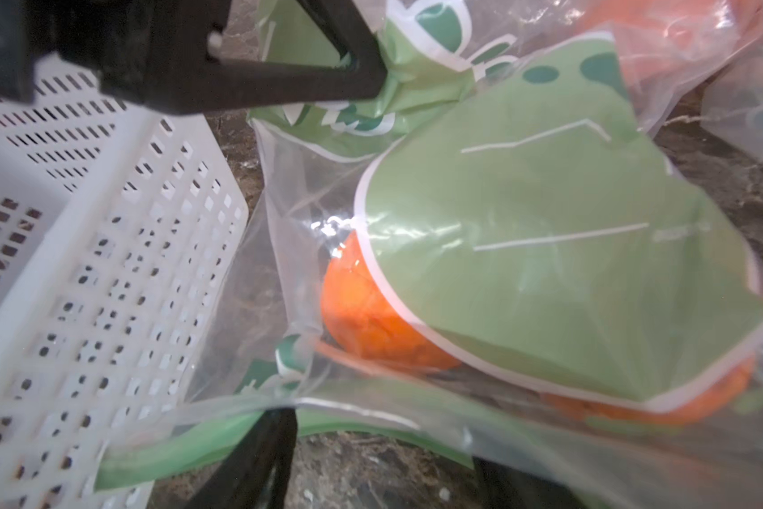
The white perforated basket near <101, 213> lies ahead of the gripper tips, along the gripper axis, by 0.04 m.
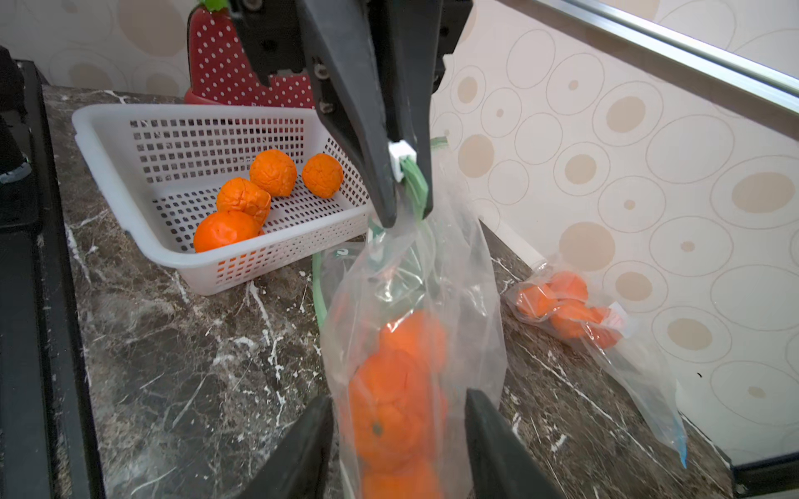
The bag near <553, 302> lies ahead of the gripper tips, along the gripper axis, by 0.32 m.
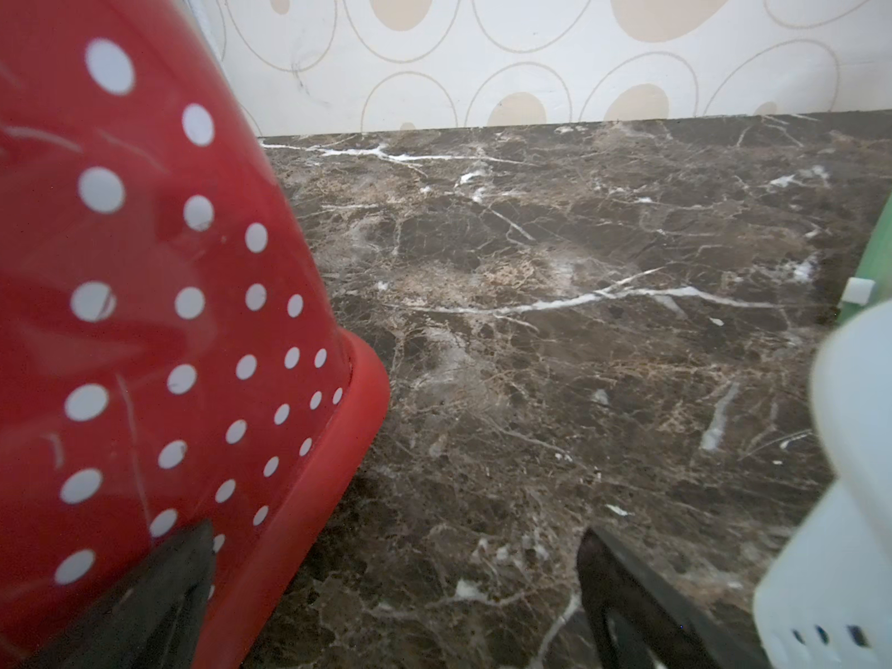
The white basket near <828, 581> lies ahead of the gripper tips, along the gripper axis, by 0.01 m.
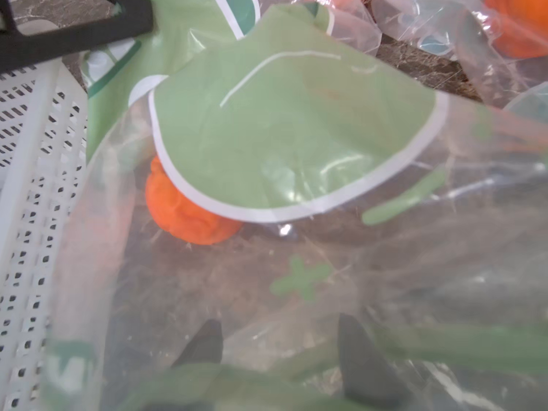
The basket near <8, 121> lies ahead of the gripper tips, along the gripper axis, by 0.17 m.
